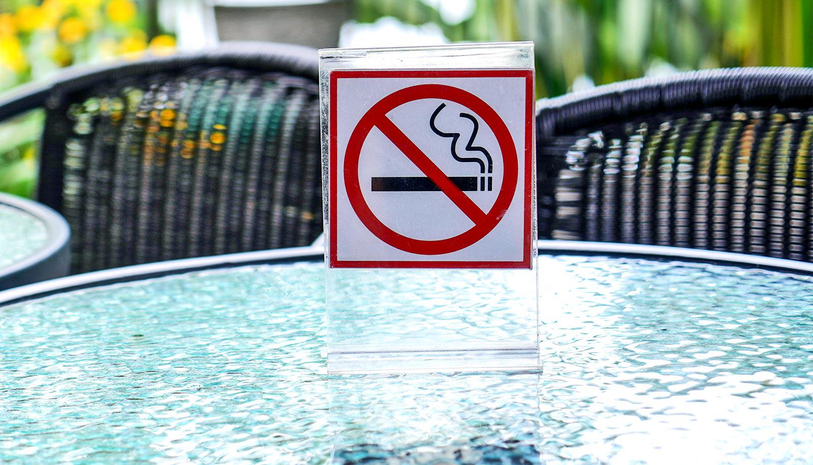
the clear acrylic sign holder at (429, 293) est. width ... 10 cm.
the no smoking sign at (431, 168) physical width ... 10 cm.
direct distance the clear acrylic sign holder at (429, 293)–the no smoking sign at (431, 168) ... 7 cm.
camera range to the no smoking sign at (431, 168) ... 62 cm.
